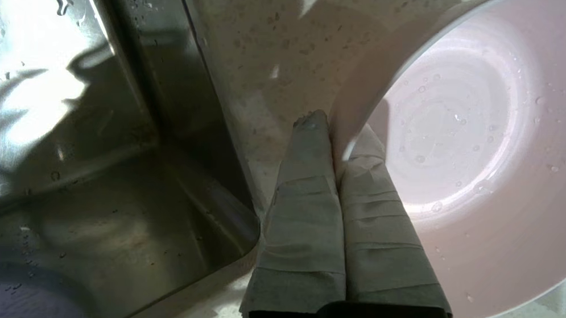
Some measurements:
Prompt: nearer the camera? the surface at column 319, row 2 or the surface at column 4, row 110
Answer in a sentence.
Response: That's the surface at column 319, row 2.

Prompt: How far apart are the surface at column 69, row 112 and the white speckled stone counter @ column 271, row 38 in real space, point to point? A rough figure will do. Tell me briefly.
Response: Somewhere around 9 inches.

Prompt: How far does the camera sit from the surface at column 69, row 112? A rough figure will do. Answer in a sentence.
Response: The depth is 12 inches.

Prompt: distance from camera to the white speckled stone counter @ column 271, row 38? A rough figure will do. Tell me briefly.
Response: 6 inches from the camera.

Prompt: What's the distance to the surface at column 37, row 221 from the camera position? A rough figure will do. Answer in a sentence.
Response: The surface at column 37, row 221 sits about 12 inches away.

Prompt: Tell me if the surface at column 120, row 108 is beyond 30 inches from the camera. (yes/no)
Response: No

Prompt: Give me the direct distance from the surface at column 98, row 67 to the surface at column 37, row 221. A rough figure will do. Tell me briefly.
Response: Just about 5 inches.

